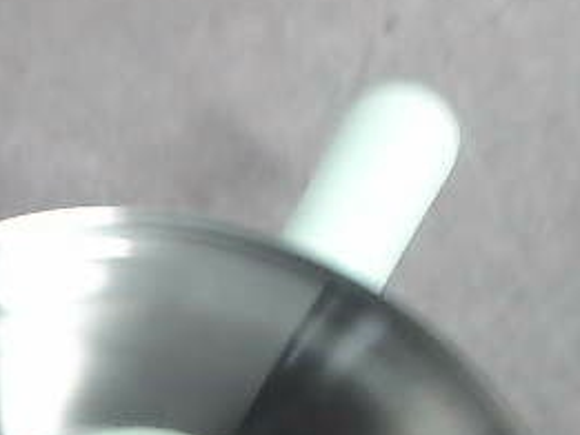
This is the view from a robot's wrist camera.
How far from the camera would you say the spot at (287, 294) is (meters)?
About 0.207 meters.
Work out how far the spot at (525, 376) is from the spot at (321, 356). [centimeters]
About 18.4 centimeters.
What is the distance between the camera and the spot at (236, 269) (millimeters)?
About 205 millimeters.
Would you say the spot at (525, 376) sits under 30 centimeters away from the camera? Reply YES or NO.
NO.
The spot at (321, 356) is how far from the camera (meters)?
About 0.207 meters.
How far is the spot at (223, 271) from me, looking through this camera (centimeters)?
About 20.5 centimeters.
